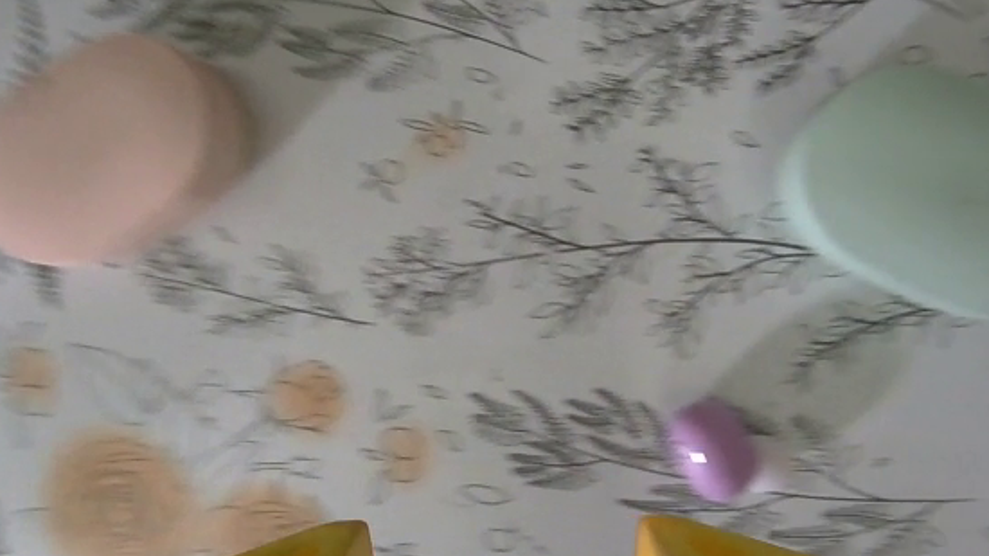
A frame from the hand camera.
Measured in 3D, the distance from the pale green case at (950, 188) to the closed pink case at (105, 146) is 6.5 in.
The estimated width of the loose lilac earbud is 0.7 in.
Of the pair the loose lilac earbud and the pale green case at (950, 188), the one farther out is the loose lilac earbud.
